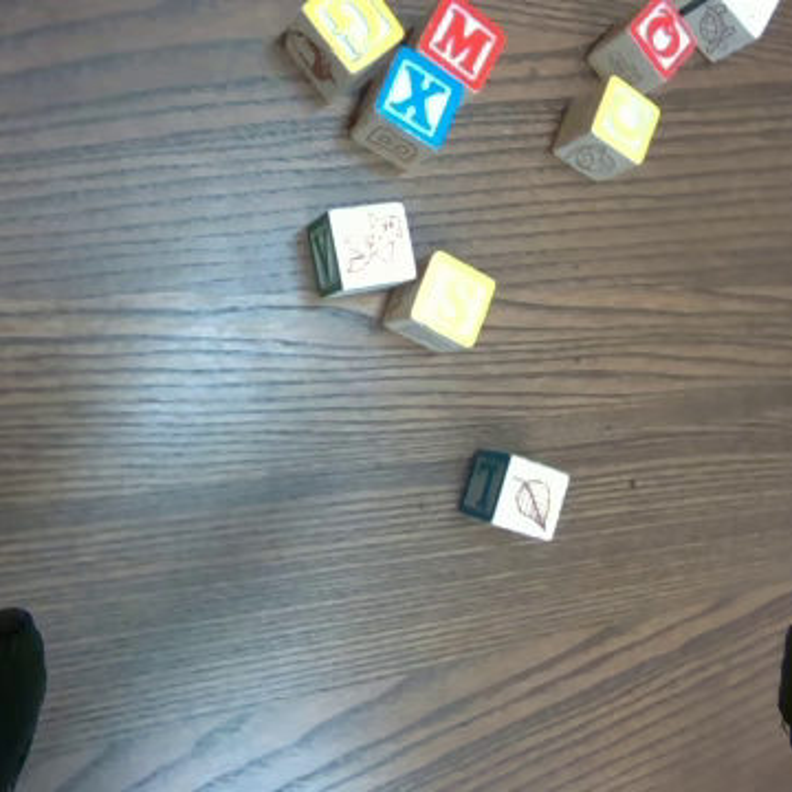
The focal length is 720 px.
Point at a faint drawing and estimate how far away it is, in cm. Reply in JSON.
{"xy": [370, 249], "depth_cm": 26.8}
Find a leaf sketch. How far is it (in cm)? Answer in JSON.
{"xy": [531, 496], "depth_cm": 29.4}
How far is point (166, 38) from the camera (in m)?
0.268
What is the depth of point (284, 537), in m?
0.286
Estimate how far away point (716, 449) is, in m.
0.373
